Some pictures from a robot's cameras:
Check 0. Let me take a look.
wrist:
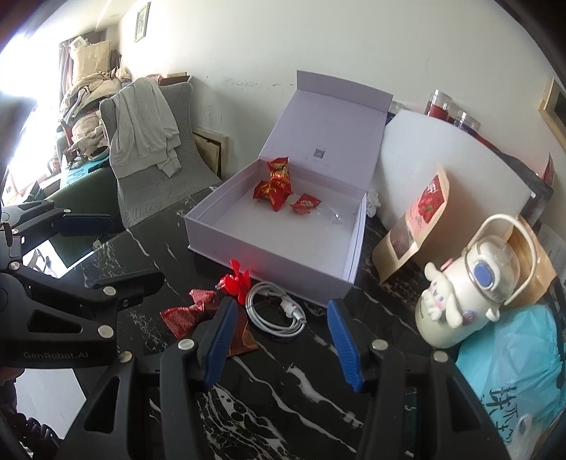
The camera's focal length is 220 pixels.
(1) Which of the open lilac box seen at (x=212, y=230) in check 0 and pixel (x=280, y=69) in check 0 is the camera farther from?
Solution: Pixel (x=280, y=69) in check 0
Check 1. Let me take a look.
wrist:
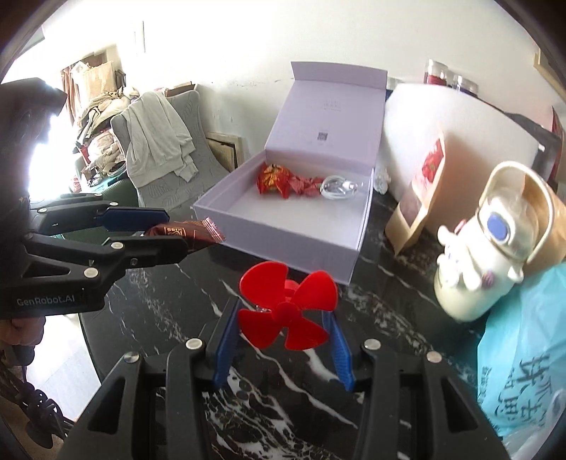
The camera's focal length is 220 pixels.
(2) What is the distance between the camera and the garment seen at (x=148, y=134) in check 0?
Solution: 27.1 in
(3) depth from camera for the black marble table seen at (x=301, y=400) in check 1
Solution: 6.4 in
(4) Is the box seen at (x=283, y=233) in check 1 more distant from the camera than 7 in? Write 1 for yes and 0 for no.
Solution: 1
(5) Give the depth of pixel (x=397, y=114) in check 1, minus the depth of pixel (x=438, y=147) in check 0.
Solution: 2.2 in
